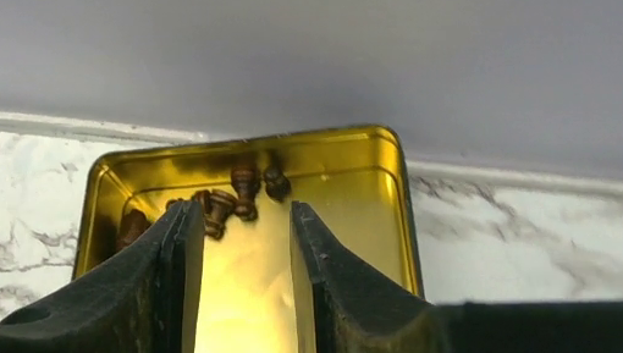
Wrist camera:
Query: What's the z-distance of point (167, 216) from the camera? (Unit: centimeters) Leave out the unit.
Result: 12.7
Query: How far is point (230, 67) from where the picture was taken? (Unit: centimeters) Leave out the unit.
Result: 28.7
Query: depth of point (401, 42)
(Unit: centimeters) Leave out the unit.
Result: 24.6
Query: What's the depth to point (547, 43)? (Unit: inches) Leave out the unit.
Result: 9.1
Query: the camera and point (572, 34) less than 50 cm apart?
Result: yes
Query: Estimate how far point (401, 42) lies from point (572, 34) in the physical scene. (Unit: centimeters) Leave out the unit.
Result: 7.0
